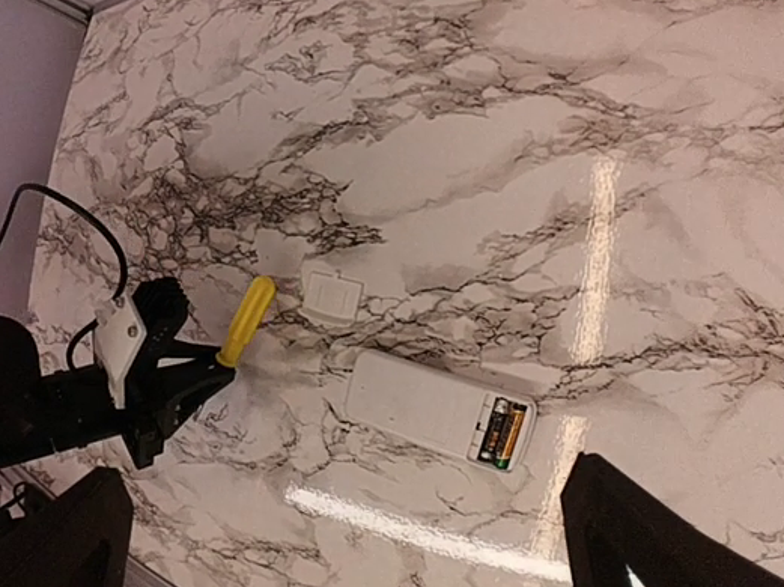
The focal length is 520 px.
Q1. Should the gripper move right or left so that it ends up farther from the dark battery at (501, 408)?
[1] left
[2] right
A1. 1

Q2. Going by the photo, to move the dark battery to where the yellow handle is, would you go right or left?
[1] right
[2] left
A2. 2

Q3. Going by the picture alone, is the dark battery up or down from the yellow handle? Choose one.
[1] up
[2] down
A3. 2

